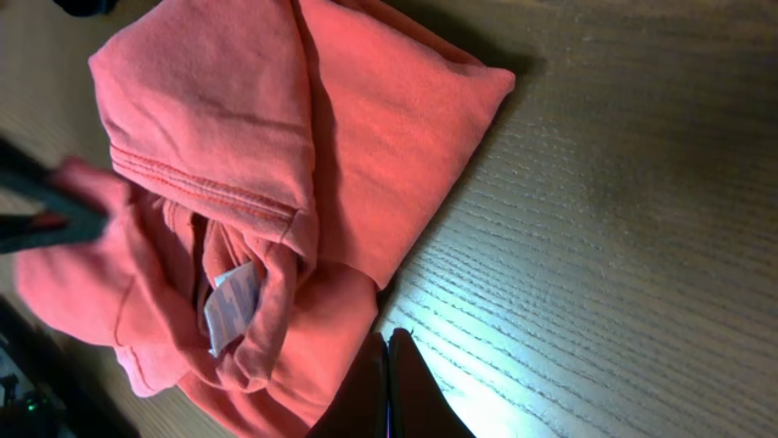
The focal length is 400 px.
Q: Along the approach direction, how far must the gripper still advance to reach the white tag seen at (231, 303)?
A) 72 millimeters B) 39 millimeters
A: A)
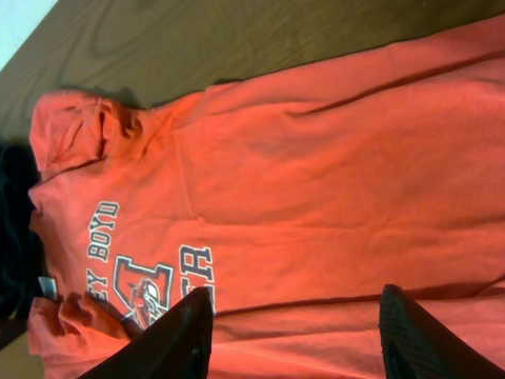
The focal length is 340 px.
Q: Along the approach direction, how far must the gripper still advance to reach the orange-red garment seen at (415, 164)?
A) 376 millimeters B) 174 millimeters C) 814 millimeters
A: B)
